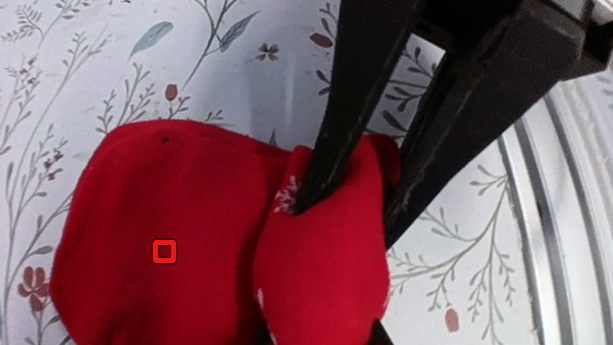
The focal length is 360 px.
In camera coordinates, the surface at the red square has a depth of 9.7 centimeters.
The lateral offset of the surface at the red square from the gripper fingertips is 4.6 centimeters to the left.
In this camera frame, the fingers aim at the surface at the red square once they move up.
